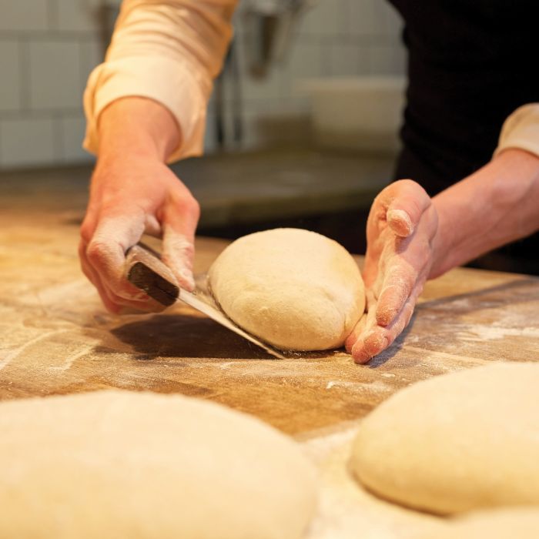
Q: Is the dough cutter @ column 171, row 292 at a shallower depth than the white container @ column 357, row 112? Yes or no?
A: yes
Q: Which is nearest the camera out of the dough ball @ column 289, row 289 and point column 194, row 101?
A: the dough ball @ column 289, row 289
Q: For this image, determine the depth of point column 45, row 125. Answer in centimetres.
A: about 195.1 centimetres
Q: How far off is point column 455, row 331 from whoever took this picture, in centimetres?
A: about 94.0 centimetres
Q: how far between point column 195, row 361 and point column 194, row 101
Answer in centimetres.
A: about 39.4 centimetres
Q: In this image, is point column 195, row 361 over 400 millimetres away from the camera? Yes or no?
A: yes
